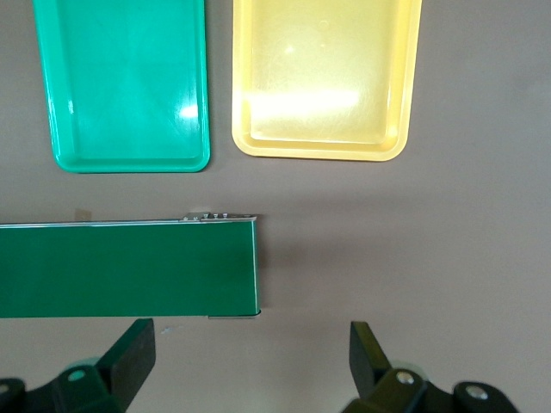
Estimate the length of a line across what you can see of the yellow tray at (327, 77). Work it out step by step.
True size ~ 26.6 cm
Edges: (233, 78), (413, 81)
Size in the image = sqrt((413 - 233)**2 + (81 - 78)**2) = 180 px
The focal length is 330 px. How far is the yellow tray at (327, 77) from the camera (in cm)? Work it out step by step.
Distance = focal length * true size / size in the image = 330 * 26.6 / 180 = 48.8 cm
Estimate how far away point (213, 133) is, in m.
0.535
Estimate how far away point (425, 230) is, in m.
0.552
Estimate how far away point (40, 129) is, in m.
0.545
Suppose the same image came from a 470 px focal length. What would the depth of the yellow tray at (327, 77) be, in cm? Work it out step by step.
Distance = focal length * true size / size in the image = 470 * 26.6 / 180 = 69.5 cm
